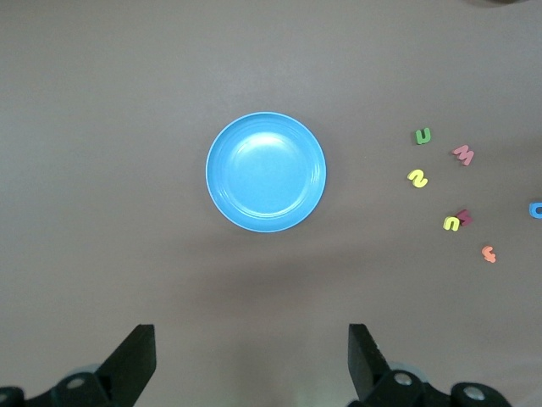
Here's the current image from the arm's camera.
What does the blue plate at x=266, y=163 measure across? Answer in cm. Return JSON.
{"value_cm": 19.6}
